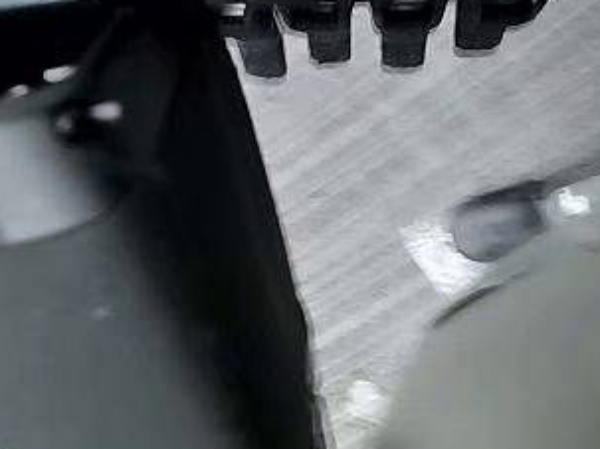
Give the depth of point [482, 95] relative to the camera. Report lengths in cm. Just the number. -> 59.2
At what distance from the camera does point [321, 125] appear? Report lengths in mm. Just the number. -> 654
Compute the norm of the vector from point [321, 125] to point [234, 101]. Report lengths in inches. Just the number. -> 23.3
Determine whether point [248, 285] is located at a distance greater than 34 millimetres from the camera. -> yep
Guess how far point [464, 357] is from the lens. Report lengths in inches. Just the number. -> 4.5
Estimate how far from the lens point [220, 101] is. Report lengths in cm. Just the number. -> 6.7
